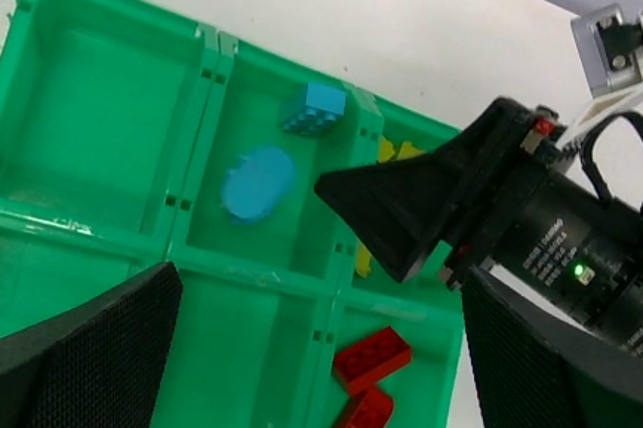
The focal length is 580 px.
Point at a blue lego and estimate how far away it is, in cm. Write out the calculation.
Location: (316, 105)
Opposite edges: (299, 92), (328, 128)
Apparent size = √((328 - 299)² + (128 - 92)²) = 46 px
Physical size ≈ 3.7 cm
Depth = focal length × physical size / apparent size = 580 × 3.7 / 46 = 46.7 cm
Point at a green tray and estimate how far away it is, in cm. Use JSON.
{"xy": [122, 111], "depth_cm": 43.6}
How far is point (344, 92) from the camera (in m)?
0.445
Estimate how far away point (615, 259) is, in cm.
25.2
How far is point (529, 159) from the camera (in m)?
0.262
